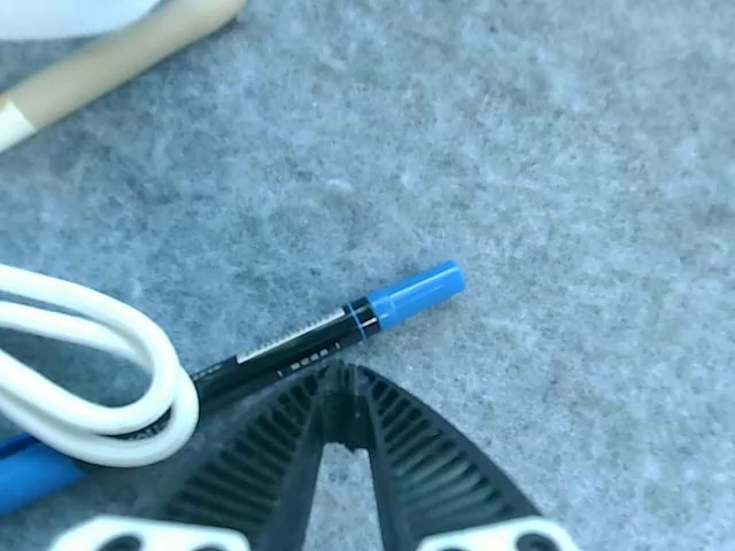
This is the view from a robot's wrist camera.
How far are the spot at pixel [124, 253] and the spot at pixel [379, 186] from each other? I need it in centimetres.
=> 6.7 cm
How much distance lies between the spot at pixel [608, 44] and the spot at pixel [550, 440], point to point? I need it in centimetres.
=> 11.8 cm
Estimate the distance from the camera to the spot at pixel [379, 186]. I need it in centimetres.
=> 14.0 cm
